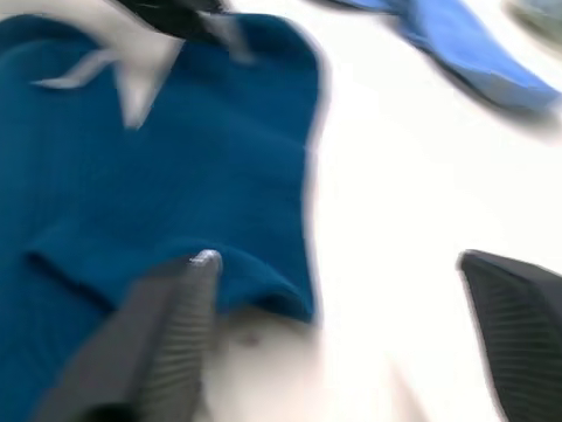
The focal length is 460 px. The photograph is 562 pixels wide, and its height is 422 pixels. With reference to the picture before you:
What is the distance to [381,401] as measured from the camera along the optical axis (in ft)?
0.48

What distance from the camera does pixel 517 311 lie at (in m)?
0.08

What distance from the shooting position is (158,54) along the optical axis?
243 millimetres

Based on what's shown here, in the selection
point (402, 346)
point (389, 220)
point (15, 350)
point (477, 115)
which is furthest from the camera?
point (477, 115)

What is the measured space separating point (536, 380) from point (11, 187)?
166mm

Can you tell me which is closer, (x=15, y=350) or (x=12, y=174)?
(x=15, y=350)

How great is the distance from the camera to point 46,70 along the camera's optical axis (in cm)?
20.6

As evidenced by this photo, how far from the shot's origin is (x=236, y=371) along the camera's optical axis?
0.466 feet

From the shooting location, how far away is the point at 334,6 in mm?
339

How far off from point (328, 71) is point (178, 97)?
0.10 m

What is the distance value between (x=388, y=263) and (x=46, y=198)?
131 millimetres

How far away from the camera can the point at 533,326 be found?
72 millimetres

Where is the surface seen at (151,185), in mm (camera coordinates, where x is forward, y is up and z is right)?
(180, 10, -51)

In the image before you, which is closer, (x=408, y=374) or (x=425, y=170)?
(x=408, y=374)

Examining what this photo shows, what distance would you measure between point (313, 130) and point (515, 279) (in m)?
0.16

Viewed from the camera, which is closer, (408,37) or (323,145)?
(323,145)

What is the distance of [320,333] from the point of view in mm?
157

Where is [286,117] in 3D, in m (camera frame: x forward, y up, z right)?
(0.229, 0.046, 0.003)

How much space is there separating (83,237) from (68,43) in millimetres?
115

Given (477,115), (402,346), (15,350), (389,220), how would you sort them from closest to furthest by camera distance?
(15,350) < (402,346) < (389,220) < (477,115)

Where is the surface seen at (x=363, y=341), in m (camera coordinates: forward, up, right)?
(0.159, -0.046, 0.029)

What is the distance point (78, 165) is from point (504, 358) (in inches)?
6.23

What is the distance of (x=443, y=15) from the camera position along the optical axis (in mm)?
344
